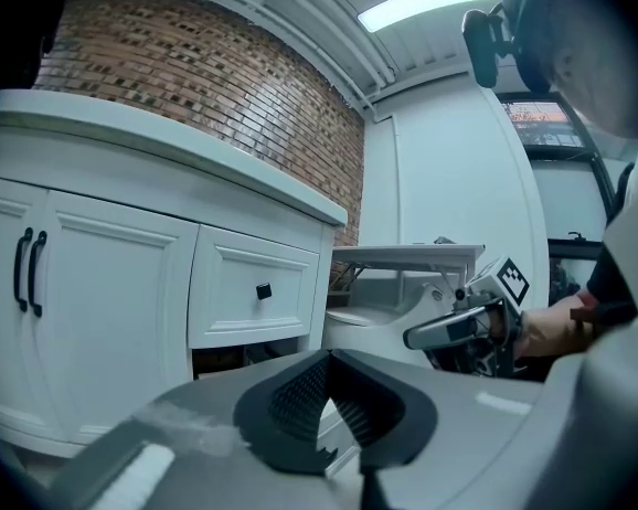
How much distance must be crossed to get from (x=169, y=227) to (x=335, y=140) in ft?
4.17

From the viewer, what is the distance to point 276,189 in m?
0.33

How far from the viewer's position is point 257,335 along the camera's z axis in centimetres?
33.6

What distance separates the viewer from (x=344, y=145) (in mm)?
1202

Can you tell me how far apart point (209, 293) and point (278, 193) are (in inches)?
9.55

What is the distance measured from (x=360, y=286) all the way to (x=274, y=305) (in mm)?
878

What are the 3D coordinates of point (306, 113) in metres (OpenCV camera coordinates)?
(-0.088, -0.971, 0.949)

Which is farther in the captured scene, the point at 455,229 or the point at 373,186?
the point at 373,186

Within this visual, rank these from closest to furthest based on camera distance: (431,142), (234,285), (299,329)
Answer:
1. (234,285)
2. (299,329)
3. (431,142)

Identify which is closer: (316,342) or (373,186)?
(316,342)

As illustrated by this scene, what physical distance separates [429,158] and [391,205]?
1.515ft

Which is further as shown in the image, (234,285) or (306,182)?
(306,182)

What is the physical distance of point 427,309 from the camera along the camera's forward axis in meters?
0.58

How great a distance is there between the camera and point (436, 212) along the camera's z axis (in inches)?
36.07

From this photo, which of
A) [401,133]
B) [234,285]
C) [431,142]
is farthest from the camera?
[401,133]

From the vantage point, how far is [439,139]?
93.4 centimetres

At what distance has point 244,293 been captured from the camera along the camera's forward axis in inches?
12.72

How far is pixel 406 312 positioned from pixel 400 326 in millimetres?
62

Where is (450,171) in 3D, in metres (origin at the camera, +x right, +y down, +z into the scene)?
(0.870, -0.564, 0.874)

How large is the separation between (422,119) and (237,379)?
176.7 centimetres

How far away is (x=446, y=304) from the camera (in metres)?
0.55

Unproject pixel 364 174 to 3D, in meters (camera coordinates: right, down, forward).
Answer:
(0.388, -0.686, 1.324)

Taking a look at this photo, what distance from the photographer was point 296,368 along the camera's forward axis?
74 mm
